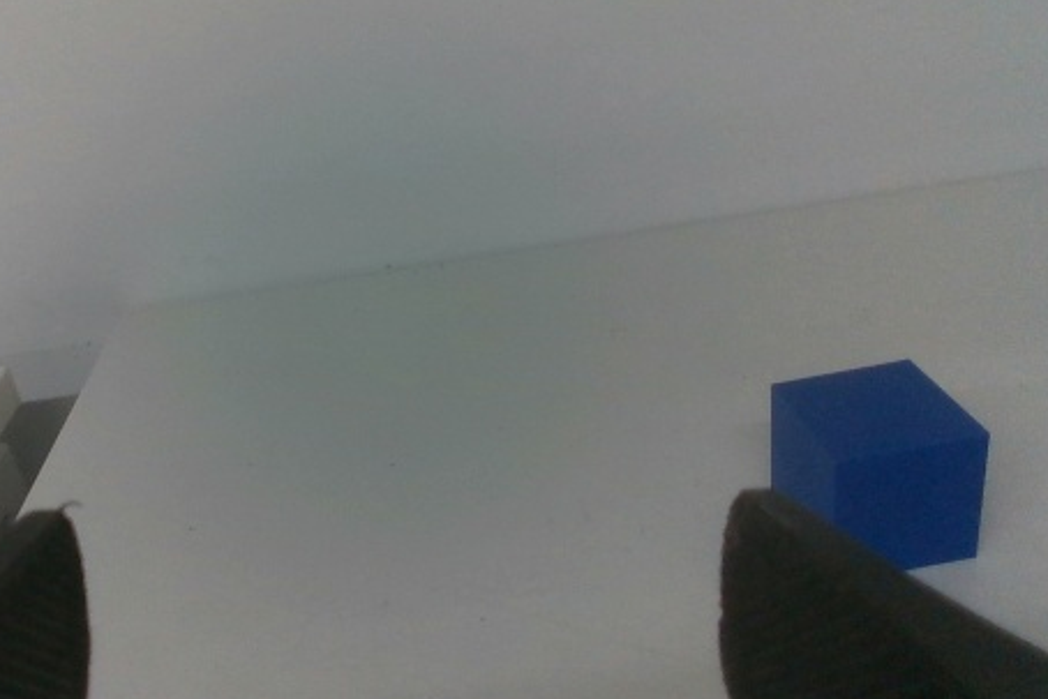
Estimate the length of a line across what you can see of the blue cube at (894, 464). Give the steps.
Real size ~ 6.9 cm
Edge pixels: (772, 464), (986, 464)
Size in pixels = 986 - 772 = 214 px
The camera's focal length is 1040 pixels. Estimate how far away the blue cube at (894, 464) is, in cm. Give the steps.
Distance = focal length * real size / size in pixels = 1040 * 6.9 / 214 = 33.5 cm
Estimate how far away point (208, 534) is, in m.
0.44
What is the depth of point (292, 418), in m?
0.51
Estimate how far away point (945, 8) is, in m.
0.58
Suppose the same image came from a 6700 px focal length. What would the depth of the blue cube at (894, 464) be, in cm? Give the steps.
Distance = focal length * real size / size in pixels = 6700 * 6.9 / 214 = 216.0 cm
